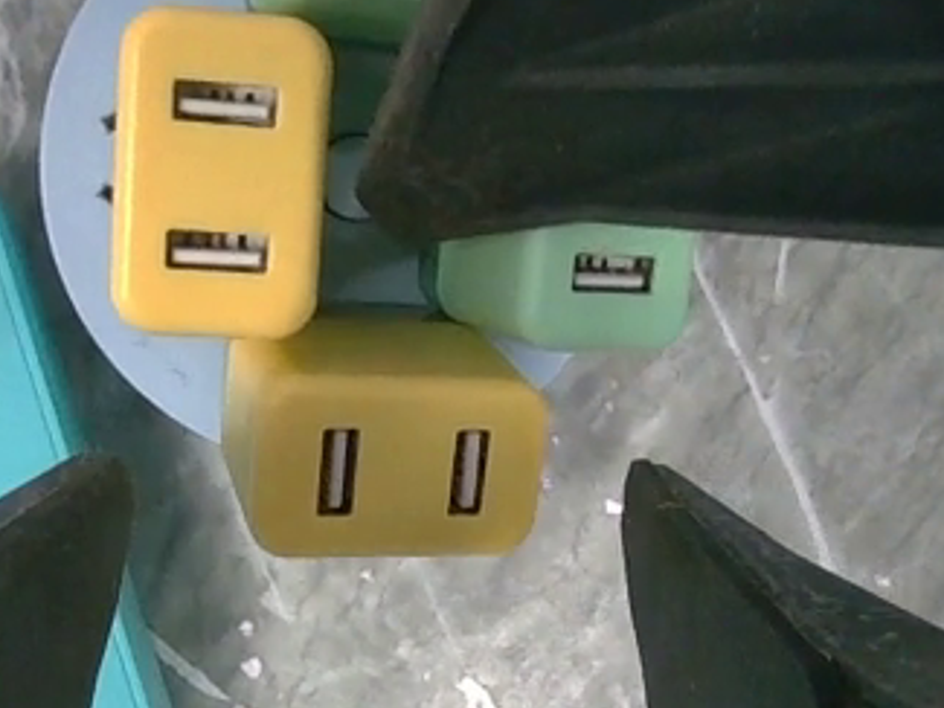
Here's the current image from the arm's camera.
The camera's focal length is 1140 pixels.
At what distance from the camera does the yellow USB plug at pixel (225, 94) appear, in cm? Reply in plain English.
From the lens, the yellow USB plug at pixel (225, 94) is about 13.6 cm away.
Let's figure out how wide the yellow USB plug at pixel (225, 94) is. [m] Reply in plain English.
A grasp on the yellow USB plug at pixel (225, 94) requires a jaw opening of about 0.024 m.
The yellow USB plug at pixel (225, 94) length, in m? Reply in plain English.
Lengthwise, the yellow USB plug at pixel (225, 94) comes in at around 0.038 m.
